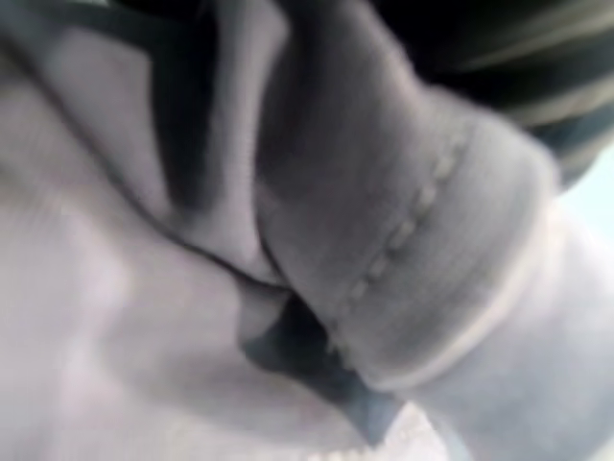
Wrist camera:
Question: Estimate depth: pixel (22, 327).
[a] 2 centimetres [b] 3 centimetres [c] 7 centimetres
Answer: c

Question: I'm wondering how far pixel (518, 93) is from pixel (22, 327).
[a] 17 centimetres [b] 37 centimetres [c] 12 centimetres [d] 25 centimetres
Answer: c

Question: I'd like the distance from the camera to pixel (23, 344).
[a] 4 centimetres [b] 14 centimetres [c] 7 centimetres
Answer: c

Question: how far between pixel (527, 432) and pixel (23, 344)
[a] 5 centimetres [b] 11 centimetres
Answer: b

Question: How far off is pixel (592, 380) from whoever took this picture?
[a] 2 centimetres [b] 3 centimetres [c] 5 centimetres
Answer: c

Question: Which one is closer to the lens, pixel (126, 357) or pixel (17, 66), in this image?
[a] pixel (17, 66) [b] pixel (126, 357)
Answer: a

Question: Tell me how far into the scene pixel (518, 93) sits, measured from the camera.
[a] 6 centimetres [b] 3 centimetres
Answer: a

